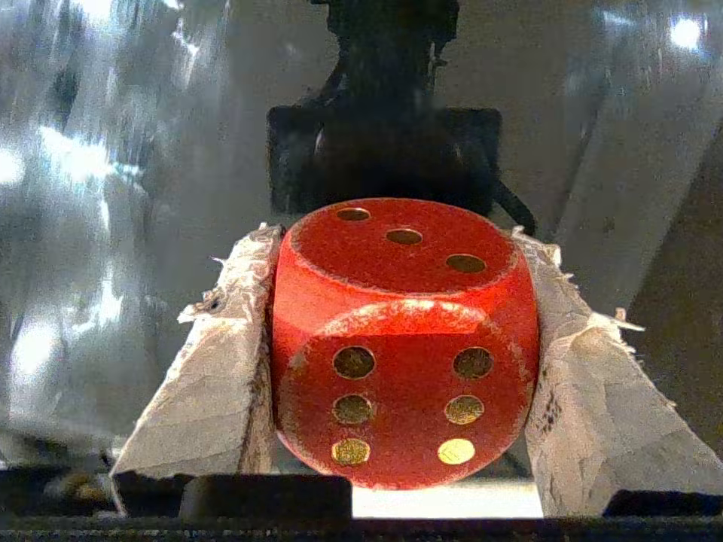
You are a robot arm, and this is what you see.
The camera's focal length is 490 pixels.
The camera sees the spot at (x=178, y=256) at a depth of 6.6 inches.
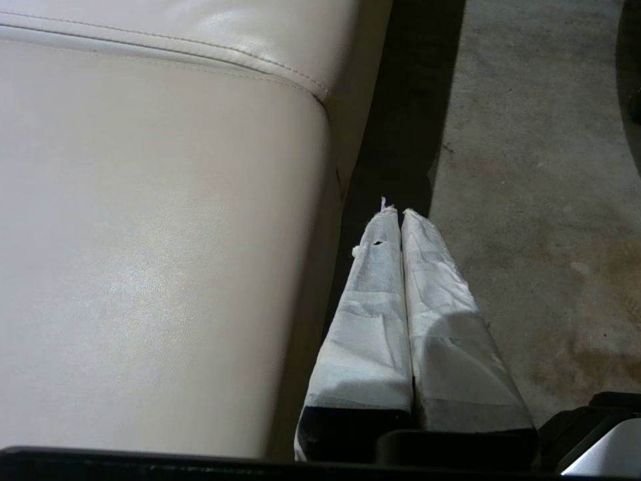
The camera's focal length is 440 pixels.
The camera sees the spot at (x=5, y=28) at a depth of 11.6 inches.
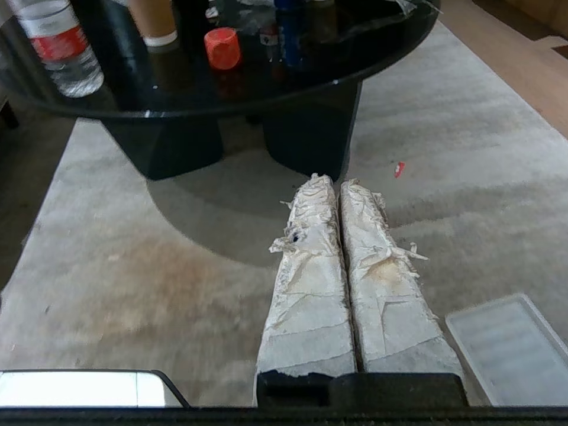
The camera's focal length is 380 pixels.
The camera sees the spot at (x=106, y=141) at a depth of 50.4 inches.
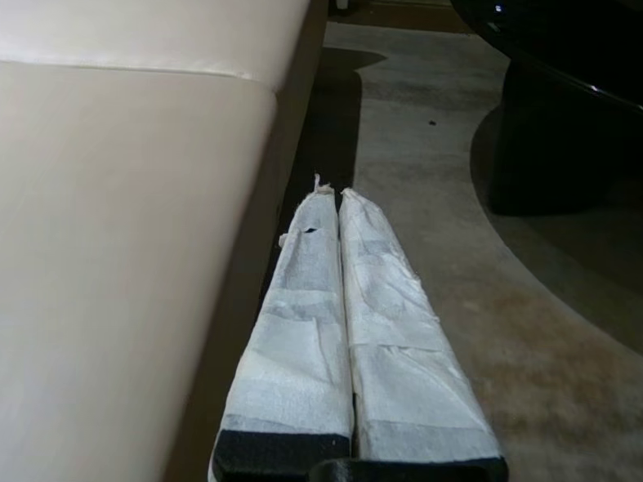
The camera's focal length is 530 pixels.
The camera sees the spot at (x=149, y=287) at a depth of 15.3 inches.
